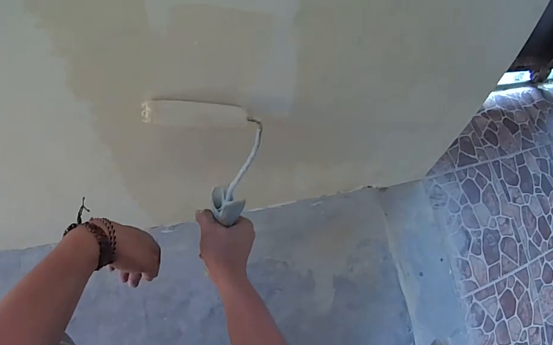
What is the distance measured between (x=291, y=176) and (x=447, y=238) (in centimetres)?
43.4

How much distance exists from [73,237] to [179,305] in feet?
1.167

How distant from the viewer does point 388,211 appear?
2.542 ft

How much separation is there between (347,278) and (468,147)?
0.539 meters

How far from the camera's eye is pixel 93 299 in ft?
1.969

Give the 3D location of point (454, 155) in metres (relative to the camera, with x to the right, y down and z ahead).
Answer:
(0.484, -0.045, 0.904)

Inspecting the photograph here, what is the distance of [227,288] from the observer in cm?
42.5

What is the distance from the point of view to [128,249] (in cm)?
35.8

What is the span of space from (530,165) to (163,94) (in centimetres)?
105.5

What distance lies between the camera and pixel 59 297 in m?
0.278

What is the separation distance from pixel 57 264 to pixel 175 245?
0.385 m

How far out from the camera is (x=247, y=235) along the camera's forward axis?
1.554ft

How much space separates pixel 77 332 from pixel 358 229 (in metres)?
0.588

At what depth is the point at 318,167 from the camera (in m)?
0.630

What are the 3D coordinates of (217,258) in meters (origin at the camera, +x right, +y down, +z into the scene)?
(-0.069, 0.104, 0.433)

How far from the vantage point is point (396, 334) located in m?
0.639

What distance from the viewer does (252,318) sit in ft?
1.317

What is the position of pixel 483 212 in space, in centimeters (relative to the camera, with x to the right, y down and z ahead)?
(54.1, 9.5, 83.4)
